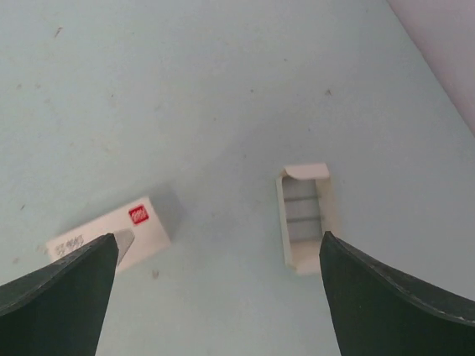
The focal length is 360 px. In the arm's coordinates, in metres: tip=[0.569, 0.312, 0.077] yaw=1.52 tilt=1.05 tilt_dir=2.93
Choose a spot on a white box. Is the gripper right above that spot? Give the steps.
White box: at (305, 192)
Spot straight below the gripper: (188, 244)
Offset right in the image ~ 0.073 m
Offset up in the image ~ 0.033 m
Image right, in the arm's axes = (cos(yaw), sin(yaw)) = (cos(1.52), sin(1.52)) = (0.051, 0.999)
Image up, in the arm's axes = (-sin(yaw), cos(yaw)) = (-0.999, 0.051)
Move = offset right * image right + offset up * image up = 0.073 * (0.051, 0.999) + 0.033 * (-0.999, 0.051) = (-0.029, 0.075) m
Goal = tip + move = (0.569, 0.312) + (-0.029, 0.075) = (0.540, 0.387) m
Distance to move = sqrt((-0.029)**2 + 0.075**2) = 0.080 m
Lined up (within 0.02 m)? 0.080 >= 0.02, so no
